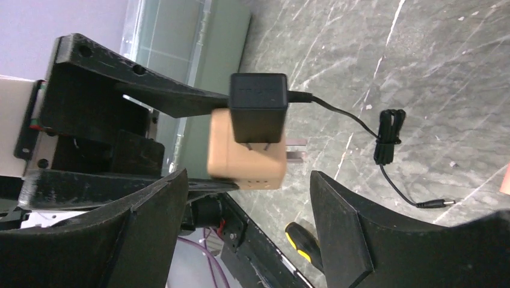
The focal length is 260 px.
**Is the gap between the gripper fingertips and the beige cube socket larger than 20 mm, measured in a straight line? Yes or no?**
Yes.

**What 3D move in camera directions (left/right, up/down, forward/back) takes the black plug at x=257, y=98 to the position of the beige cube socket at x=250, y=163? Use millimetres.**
5 mm to the left, 40 mm down, 35 mm forward.

